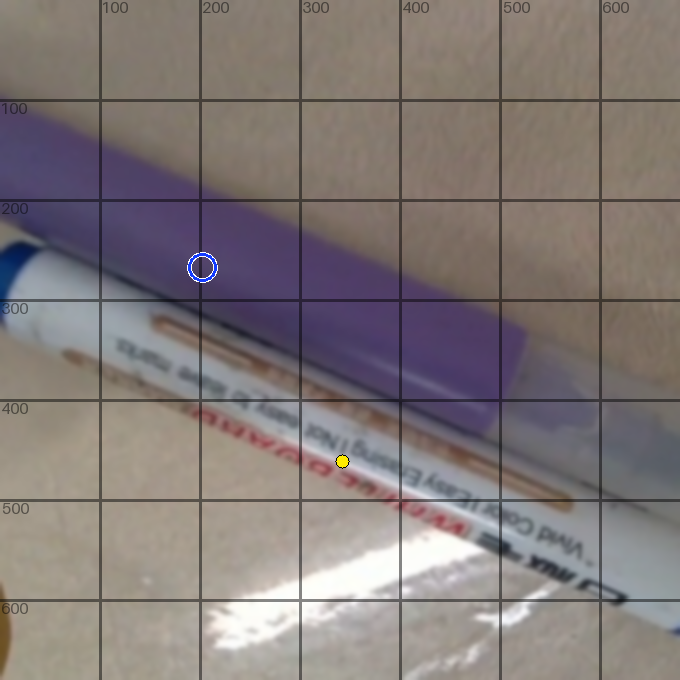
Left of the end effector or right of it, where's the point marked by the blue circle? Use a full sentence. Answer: For alignment with the point marked by the blue circle, the direction of travel is left.
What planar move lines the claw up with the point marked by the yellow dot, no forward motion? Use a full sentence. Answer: Pointing the fingers straight at the point marked by the yellow dot calls for a shift of 0.8 cm to the left and 1.0 cm up.
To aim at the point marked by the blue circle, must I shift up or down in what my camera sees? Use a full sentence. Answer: Per the wrist feed, pointing the jaws at the point marked by the blue circle needs a move up.
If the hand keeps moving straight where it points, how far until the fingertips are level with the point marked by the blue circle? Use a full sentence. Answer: Along the tool axis, the point marked by the blue circle sits beyond the tool tip by 2.1 cm.
